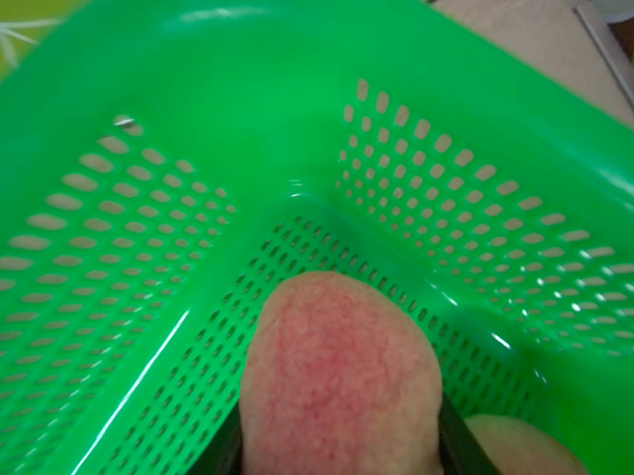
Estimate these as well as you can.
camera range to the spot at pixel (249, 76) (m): 0.089
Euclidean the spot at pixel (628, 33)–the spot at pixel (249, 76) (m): 0.317
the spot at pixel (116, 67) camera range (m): 0.077
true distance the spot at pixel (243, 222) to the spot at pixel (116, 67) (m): 0.084
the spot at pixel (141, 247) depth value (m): 0.121
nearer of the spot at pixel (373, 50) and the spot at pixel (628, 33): spot at pixel (373, 50)
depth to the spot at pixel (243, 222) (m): 0.152
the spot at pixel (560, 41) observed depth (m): 0.168
